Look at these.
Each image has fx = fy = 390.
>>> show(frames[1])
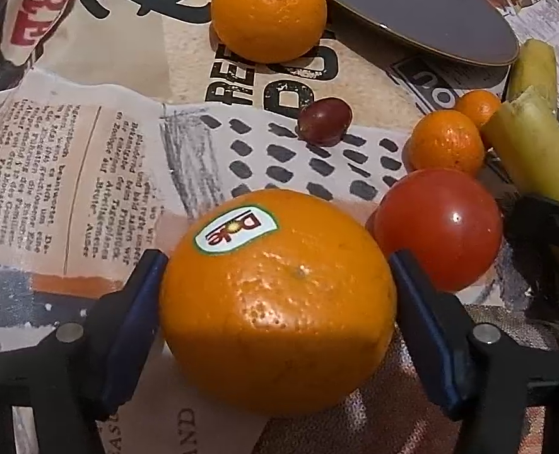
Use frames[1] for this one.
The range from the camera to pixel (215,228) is 3.9 inches.
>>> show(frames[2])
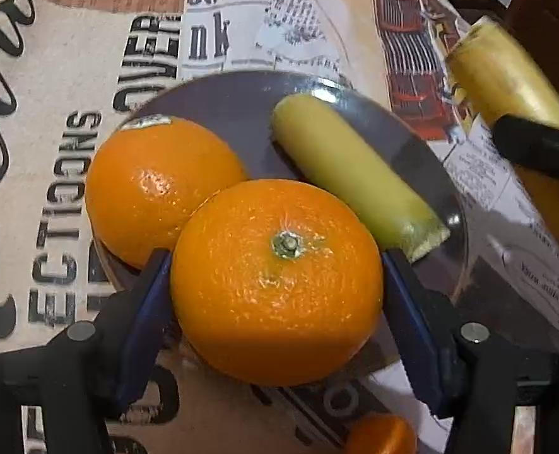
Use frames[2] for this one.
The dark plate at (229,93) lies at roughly 8.9 inches from the camera.
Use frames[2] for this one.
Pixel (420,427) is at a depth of 6.1 inches.
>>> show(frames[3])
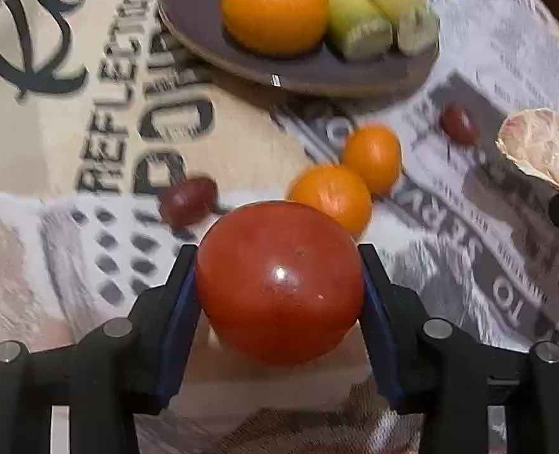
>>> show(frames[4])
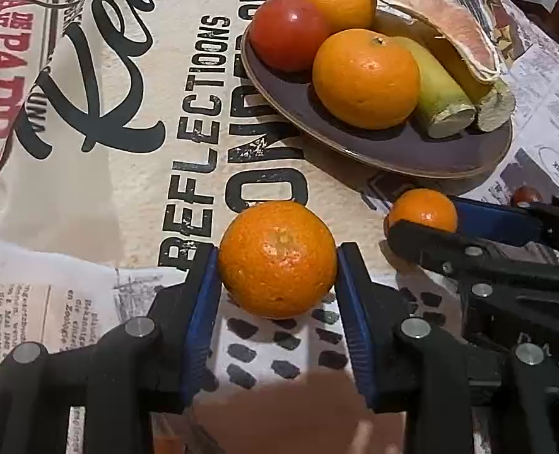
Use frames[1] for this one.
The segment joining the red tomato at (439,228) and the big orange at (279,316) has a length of 2.7 inches.
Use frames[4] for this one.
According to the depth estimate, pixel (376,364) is 3.0 inches from the camera.
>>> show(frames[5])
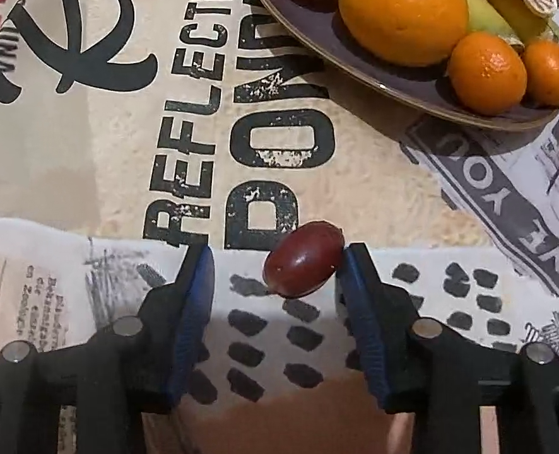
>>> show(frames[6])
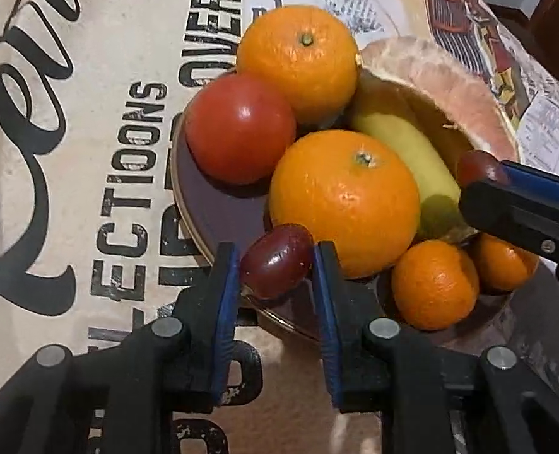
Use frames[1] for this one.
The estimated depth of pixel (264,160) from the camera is 6.5 inches.
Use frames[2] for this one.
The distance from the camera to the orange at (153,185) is 5.0 inches.
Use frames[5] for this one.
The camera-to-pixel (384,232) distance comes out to 5.5 inches.
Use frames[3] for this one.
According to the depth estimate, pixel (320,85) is 7.1 inches from the camera.
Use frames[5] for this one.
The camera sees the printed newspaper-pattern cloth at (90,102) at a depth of 5.7 inches.
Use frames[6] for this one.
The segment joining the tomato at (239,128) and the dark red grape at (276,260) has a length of 2.4 inches.
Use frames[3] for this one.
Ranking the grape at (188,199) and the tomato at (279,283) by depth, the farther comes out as the grape.
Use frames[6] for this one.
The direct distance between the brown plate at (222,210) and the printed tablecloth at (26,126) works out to 4.8 inches.
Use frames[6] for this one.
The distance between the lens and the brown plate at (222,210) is 6.4 inches.
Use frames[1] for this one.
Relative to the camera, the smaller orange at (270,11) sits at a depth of 6.6 inches.
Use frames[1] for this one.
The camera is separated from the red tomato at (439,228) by 4.8 inches.
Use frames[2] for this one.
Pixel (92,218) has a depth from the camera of 5.3 inches.
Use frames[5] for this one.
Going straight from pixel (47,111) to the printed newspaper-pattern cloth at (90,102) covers 0.8 inches.
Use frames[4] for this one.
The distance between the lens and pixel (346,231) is 7.4 inches.
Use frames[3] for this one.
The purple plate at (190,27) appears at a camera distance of 7.8 inches.
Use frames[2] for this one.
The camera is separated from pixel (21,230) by 6.6 inches.
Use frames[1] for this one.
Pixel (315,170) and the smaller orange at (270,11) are 3.3 inches apart.
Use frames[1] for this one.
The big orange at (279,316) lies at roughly 3.3 inches from the camera.
